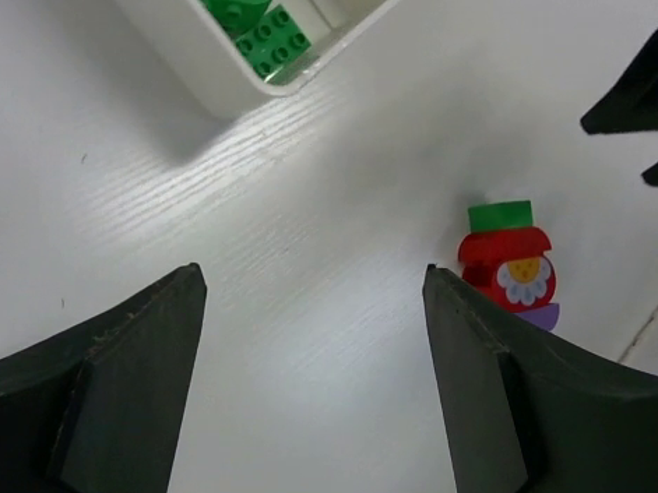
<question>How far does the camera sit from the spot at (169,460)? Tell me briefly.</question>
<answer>125 mm or so.</answer>
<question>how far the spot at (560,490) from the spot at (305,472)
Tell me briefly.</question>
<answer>~287 mm</answer>
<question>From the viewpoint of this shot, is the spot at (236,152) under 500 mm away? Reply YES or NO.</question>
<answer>YES</answer>
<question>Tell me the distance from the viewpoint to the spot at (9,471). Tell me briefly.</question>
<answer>Approximately 64 mm.</answer>
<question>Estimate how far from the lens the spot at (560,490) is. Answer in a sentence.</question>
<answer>It's about 66 mm away.</answer>
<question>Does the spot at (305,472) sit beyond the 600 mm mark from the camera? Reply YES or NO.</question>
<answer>NO</answer>
